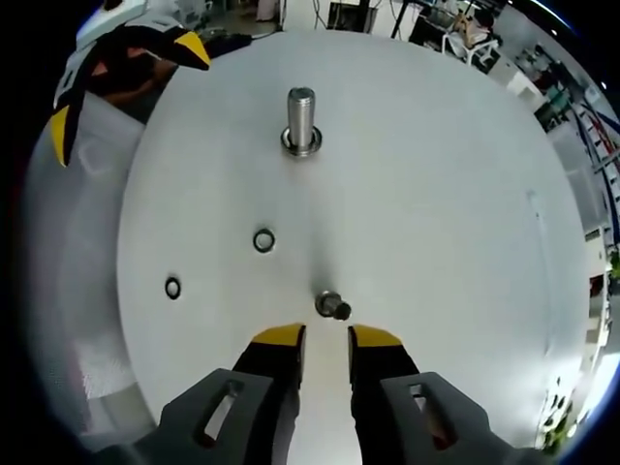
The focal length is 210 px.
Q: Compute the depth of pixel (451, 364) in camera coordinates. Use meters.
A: Around 0.135 m
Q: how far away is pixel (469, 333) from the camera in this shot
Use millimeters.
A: Around 143 mm
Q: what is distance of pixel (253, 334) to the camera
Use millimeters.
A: Around 135 mm
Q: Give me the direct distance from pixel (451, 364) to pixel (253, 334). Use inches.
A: Around 7.1 in
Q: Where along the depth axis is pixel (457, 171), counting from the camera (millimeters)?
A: Around 188 mm
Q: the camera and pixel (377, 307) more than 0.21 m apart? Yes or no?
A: No
